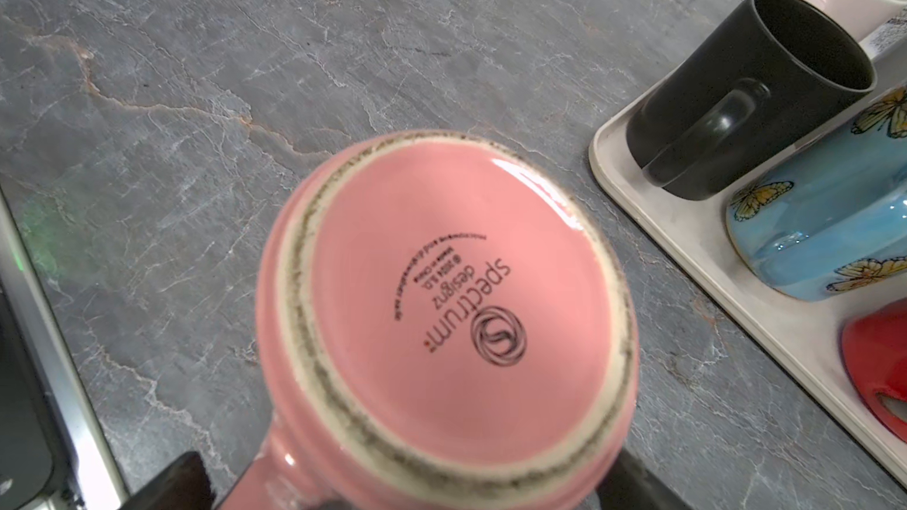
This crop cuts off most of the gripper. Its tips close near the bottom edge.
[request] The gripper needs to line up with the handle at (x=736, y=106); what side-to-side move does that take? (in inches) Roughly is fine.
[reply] The side offset from the fingertips to the handle at (x=736, y=106) works out to 7 in right.
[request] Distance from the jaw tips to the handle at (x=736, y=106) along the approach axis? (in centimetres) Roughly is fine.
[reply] For the fingertips to be even with the handle at (x=736, y=106), the arm must advance 16 cm.
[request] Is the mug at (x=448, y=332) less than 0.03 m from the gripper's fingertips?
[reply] No
